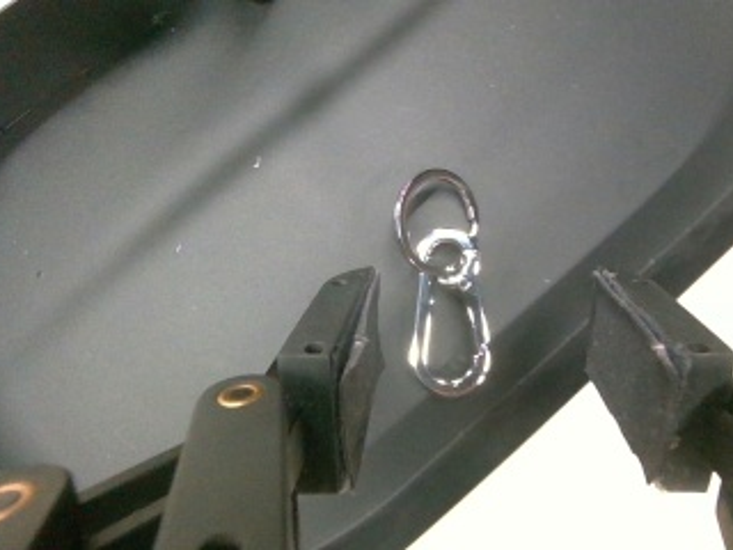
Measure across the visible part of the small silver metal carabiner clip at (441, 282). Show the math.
True size ≈ 6.8 cm
Edges: (431, 170), (453, 396)
Size in the image = √((453 − 431)² + (396 − 170)²) = 227 px
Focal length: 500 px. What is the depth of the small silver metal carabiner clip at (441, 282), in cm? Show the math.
Distance from the camera = focal length × true size ÷ size in the image = 500 × 6.8 ÷ 227 = 15.0 cm
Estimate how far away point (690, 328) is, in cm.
7.8
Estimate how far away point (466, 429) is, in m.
0.15
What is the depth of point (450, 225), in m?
0.15
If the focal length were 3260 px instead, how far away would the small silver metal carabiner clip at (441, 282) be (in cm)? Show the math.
Distance from the camera = focal length × true size ÷ size in the image = 3260 × 6.8 ÷ 227 = 97.7 cm
